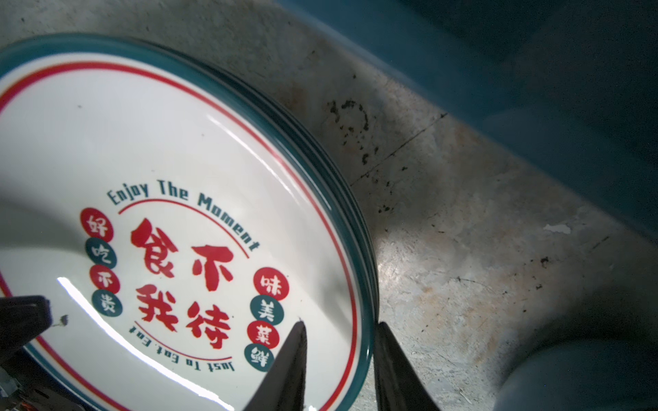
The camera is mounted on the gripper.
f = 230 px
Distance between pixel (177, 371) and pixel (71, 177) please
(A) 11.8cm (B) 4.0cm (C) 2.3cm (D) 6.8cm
A
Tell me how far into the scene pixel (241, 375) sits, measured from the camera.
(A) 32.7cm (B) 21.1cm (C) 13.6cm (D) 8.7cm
C
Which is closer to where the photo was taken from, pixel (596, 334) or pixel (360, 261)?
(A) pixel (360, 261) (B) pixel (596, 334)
A
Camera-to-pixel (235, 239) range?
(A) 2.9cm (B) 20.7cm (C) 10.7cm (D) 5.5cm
C
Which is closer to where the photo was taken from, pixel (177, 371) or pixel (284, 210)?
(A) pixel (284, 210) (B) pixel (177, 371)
A
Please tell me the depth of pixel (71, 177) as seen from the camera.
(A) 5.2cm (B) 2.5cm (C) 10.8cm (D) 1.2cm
C
